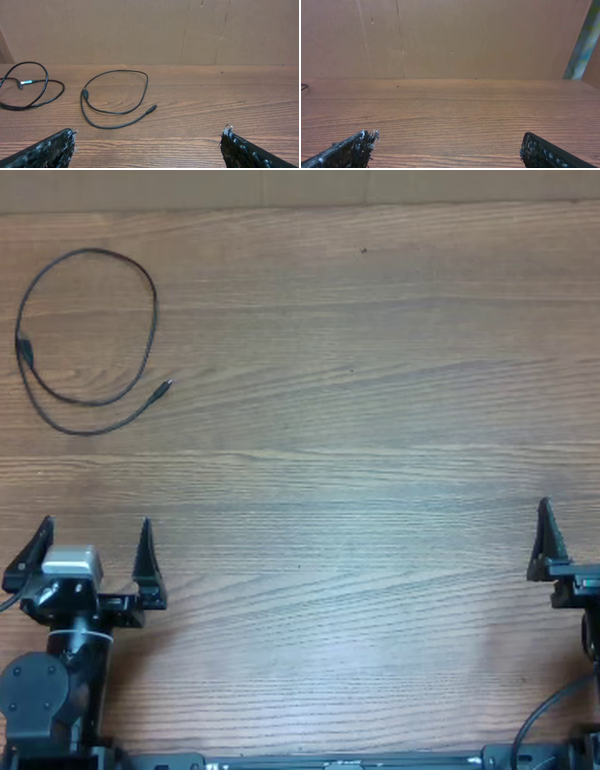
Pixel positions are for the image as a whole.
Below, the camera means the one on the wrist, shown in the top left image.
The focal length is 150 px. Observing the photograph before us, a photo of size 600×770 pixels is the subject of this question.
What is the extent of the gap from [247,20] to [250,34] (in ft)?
0.19

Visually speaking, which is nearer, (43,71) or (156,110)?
(156,110)

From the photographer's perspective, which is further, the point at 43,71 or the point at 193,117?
the point at 43,71

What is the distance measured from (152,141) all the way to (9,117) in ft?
1.09

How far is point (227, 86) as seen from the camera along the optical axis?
484 mm

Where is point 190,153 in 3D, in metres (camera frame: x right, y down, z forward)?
(0.074, 0.125, 0.274)

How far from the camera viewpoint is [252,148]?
6.9 cm

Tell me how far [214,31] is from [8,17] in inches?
28.91

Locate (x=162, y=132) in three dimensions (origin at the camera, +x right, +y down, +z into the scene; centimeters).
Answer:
(2.5, 9.9, 31.5)

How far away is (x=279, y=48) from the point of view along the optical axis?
0.62m

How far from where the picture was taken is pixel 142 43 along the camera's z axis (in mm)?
584

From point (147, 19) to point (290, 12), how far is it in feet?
1.73

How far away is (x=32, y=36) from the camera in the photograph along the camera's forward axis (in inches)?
21.66

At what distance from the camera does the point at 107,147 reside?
280 mm

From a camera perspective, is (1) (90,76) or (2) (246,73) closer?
(1) (90,76)

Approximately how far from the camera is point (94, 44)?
576mm

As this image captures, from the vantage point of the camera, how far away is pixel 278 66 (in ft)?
2.08
